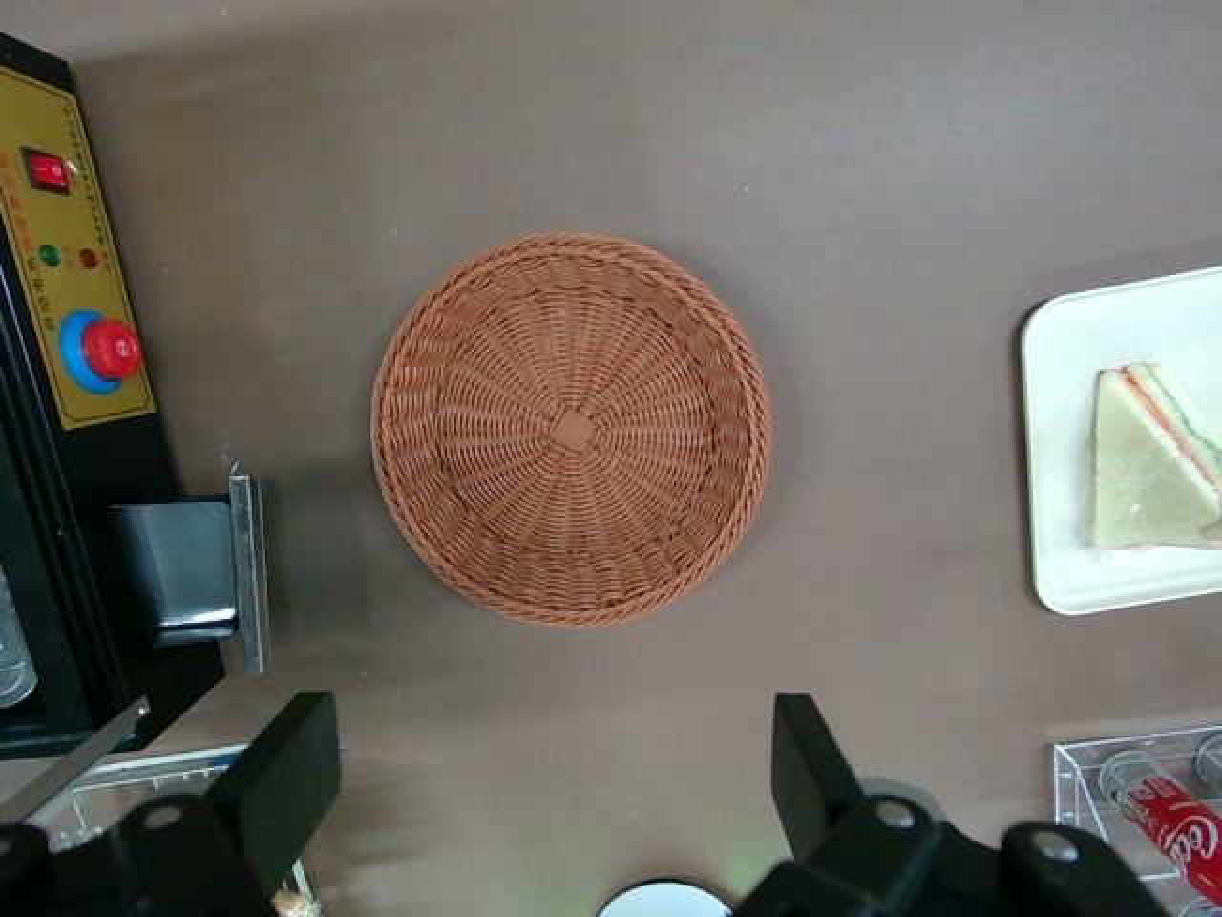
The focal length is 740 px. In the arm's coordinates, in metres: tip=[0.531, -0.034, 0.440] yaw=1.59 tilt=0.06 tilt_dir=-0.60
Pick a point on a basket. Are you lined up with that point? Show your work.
Basket: pixel (575, 421)
Going straight down, the gripper lands at: (616, 417)
Gap right in the image ≈ -0.032 m
Gap up in the image ≈ -0.003 m
Image right, in the arm's axes = (cos(yaw), sin(yaw)) = (cos(1.59), sin(1.59)) = (-0.019, 1.000)
Image up, in the arm's axes = (-sin(yaw), cos(yaw)) = (-1.000, -0.019)
Move = gap right × image right + gap up × image up = -0.032 × (-0.019, 1.000) + (-0.003) × (-1.000, -0.019) = (0.004, -0.032) m
Target = tip + move = (0.531, -0.034) + (0.004, -0.032) = (0.535, -0.066) m
Distance to move = √(0.004² + (-0.032)²) = 0.032 m
Lined up (within 0.02 m)? 0.032 ≥ 0.02, so no
